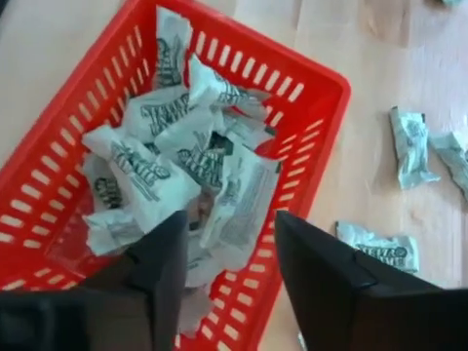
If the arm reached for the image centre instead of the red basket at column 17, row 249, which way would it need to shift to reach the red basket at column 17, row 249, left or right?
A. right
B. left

B.

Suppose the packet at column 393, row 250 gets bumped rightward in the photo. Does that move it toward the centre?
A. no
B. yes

A.

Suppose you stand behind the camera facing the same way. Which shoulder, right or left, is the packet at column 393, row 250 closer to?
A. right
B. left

A.

